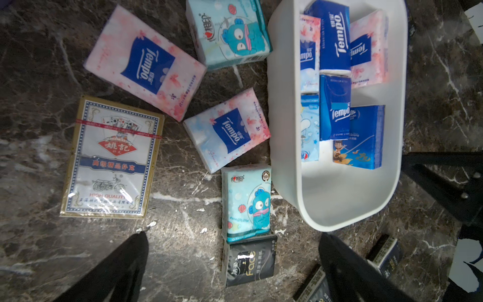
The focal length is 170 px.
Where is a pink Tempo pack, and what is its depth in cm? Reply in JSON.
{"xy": [133, 58], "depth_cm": 12.7}
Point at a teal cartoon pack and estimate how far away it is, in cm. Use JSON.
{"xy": [245, 180], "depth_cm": 17.1}
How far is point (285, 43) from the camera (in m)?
0.157
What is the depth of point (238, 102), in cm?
16.3
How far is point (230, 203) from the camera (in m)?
0.169
